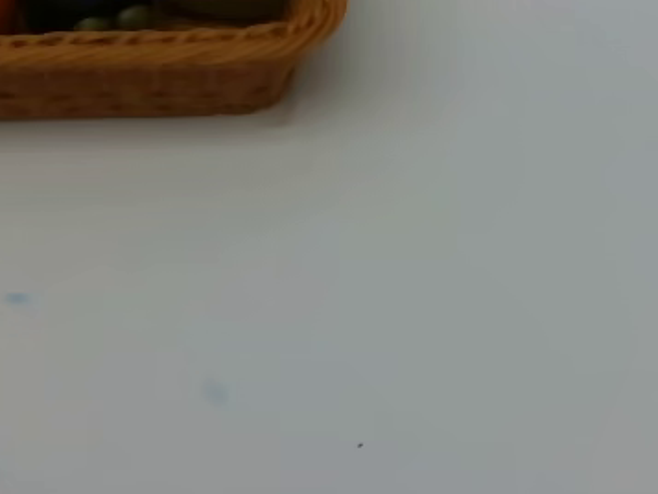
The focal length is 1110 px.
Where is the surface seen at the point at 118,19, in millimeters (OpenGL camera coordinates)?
(-100, 108, -526)

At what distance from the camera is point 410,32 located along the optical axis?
23.39 inches

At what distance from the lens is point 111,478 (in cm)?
42.1

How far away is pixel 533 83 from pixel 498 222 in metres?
0.099

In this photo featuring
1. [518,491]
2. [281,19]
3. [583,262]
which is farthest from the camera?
[281,19]

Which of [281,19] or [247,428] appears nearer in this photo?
[247,428]

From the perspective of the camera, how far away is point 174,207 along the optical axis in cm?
51.4

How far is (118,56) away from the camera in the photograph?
0.483m

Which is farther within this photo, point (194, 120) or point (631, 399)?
point (194, 120)

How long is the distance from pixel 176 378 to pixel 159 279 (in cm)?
5.4

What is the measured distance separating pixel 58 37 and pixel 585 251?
0.250m

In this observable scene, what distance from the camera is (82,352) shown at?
0.460 m

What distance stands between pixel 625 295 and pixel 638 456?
0.253ft

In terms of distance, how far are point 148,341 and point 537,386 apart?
159mm

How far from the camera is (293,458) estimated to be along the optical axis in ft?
1.389

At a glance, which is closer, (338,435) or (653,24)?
(338,435)

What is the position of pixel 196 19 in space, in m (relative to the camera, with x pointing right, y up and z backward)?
(-0.069, 0.118, -0.574)

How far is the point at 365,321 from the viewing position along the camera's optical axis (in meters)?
0.465

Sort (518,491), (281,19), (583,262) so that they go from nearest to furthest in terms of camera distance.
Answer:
(518,491), (583,262), (281,19)

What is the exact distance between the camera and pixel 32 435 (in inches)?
17.10

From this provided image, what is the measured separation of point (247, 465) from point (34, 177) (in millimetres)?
192

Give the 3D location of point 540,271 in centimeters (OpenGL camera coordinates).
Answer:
(9.2, -1.1, -48.0)

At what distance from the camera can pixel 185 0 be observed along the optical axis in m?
0.561
